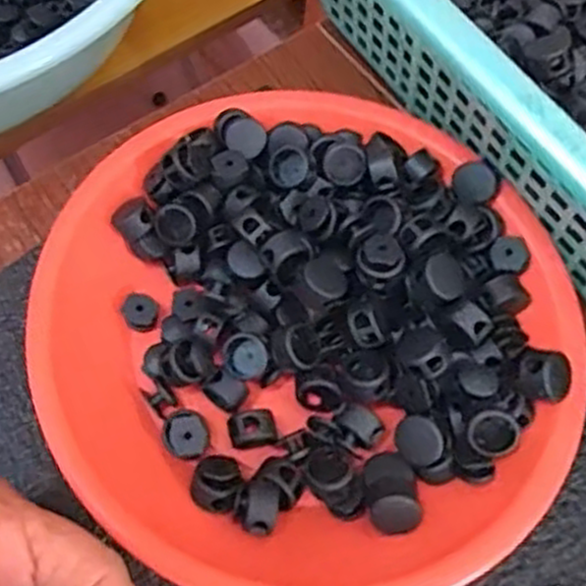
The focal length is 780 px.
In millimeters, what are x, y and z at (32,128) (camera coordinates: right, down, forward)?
(-137, -87, 390)

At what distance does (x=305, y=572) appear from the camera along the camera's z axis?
265 mm

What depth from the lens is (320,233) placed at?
0.298 metres

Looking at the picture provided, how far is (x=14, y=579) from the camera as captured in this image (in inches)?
8.77

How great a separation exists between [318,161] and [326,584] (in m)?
0.150

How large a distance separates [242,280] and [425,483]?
0.096 m

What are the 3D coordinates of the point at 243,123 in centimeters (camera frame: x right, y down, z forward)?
(-2.1, -7.0, 31.3)

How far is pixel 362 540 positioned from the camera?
278 mm

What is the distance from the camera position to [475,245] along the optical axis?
30.5 centimetres

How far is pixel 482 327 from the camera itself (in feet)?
0.955

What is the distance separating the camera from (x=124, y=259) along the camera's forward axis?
31.3 centimetres

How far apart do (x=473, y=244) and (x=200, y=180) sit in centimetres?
10.6

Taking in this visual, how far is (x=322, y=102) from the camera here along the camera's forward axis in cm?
32.7

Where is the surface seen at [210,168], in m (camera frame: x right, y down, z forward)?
(-0.034, -0.050, 0.306)

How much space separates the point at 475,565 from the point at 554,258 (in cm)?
11.7

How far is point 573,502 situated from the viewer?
30.3cm
